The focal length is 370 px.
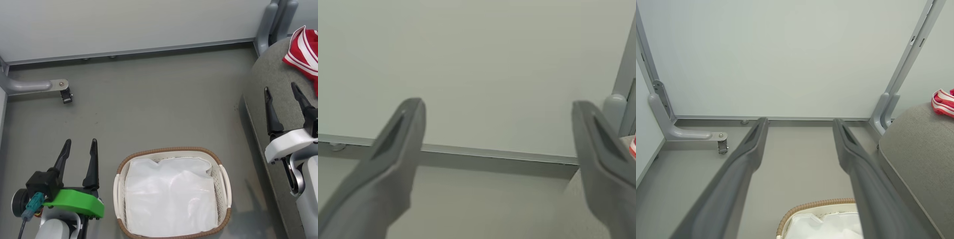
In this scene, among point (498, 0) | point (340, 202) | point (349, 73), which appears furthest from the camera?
point (349, 73)

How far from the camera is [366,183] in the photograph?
0.08 metres

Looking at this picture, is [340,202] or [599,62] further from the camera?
[599,62]

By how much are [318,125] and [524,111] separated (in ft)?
1.39

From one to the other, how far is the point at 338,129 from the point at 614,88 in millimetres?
553

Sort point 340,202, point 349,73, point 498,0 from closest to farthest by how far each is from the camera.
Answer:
point 340,202
point 498,0
point 349,73

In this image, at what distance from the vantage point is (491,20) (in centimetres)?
62.0

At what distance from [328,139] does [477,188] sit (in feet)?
1.09

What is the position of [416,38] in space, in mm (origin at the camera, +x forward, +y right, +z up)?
(650, -106, 142)

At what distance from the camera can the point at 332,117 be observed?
759 mm

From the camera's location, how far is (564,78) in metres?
0.67

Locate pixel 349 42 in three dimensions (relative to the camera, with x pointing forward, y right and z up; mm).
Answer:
(665, -227, 138)

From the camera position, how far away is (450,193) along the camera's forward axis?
0.79 meters

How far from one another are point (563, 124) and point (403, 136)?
2.133ft

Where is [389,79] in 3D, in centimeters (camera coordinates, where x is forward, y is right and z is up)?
(69.9, -16.2, 7.6)

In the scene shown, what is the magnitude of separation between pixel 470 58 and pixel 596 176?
591 mm

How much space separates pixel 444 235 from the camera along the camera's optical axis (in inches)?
27.47

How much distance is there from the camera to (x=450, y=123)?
2.436 ft

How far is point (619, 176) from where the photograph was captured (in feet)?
0.26

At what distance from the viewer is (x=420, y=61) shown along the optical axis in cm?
67.3

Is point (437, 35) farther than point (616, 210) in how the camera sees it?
Yes

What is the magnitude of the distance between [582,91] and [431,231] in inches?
15.13
